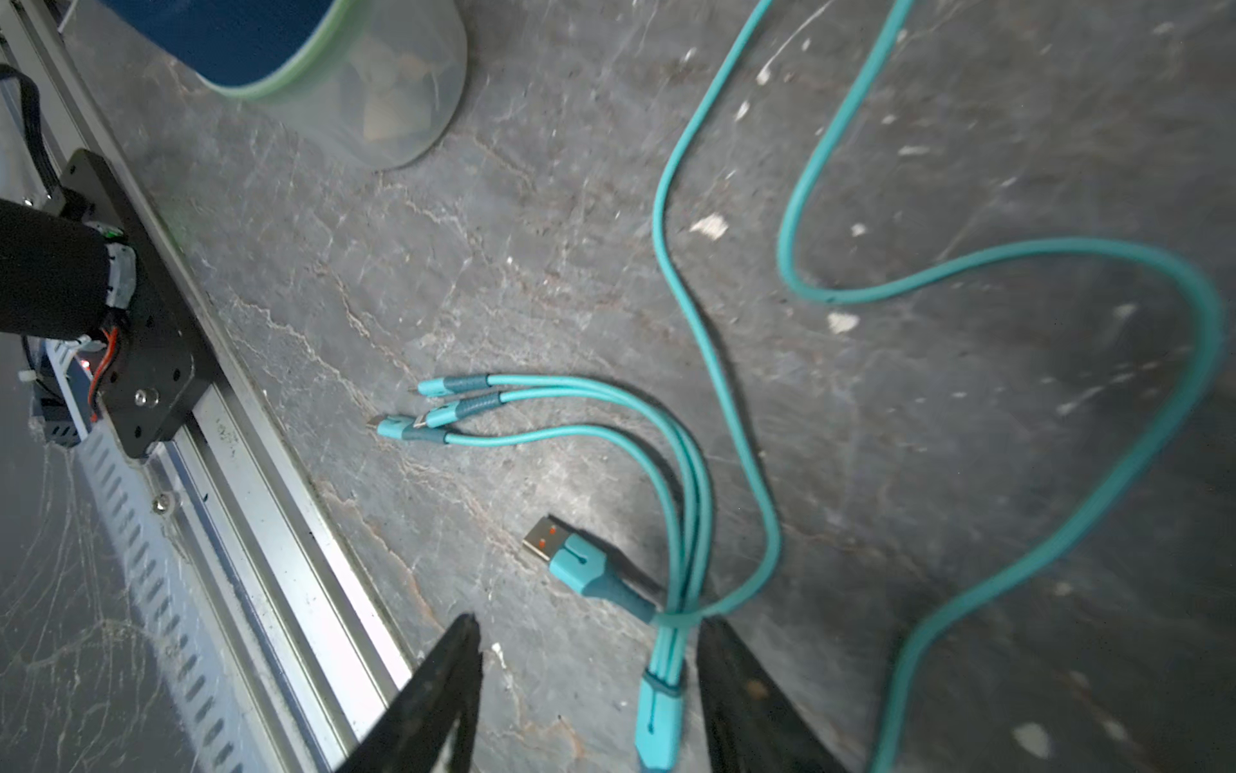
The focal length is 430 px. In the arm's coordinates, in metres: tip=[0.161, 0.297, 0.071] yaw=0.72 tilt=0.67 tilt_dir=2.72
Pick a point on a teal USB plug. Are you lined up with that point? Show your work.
Teal USB plug: pixel (577, 559)
Going straight down, the gripper lands at: (650, 569)
Error right in the picture ≈ -0.022 m
Error up in the picture ≈ 0.004 m
Picture right, in the arm's axes = (cos(yaw), sin(yaw)) = (cos(0.72), sin(0.72)) = (0.752, 0.659)
Picture up, in the arm's axes = (-sin(yaw), cos(yaw)) = (-0.659, 0.752)
Move = error right × picture right + error up × picture up = -0.022 × (0.752, 0.659) + 0.004 × (-0.659, 0.752) = (-0.019, -0.011) m
Goal = tip + move = (0.161, 0.297) + (-0.019, -0.011) = (0.142, 0.286) m
Length of the move = √((-0.019)² + (-0.011)²) = 0.022 m
Lined up (within 0.02 m)? 0.022 ≥ 0.02, so no
